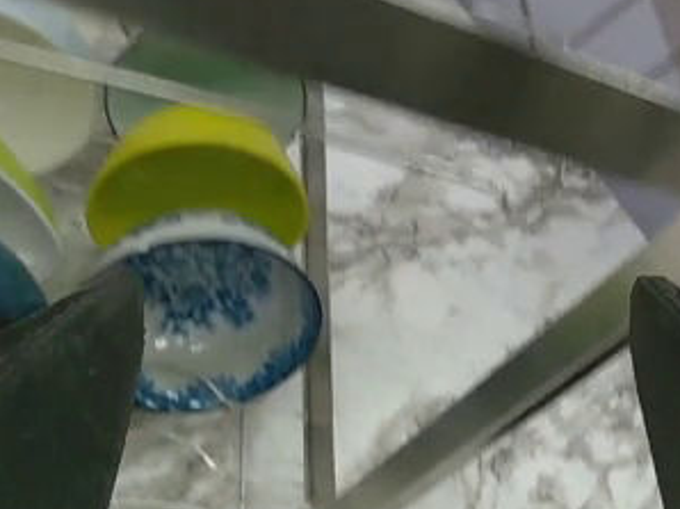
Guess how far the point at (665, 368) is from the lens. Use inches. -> ~4.9 in
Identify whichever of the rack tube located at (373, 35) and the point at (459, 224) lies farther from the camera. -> the point at (459, 224)
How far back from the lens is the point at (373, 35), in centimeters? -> ~17.3 cm
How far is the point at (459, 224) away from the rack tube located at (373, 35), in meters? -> ~0.527 m
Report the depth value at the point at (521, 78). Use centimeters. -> ~18.6 cm
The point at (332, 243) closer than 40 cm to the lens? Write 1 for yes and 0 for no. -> 0
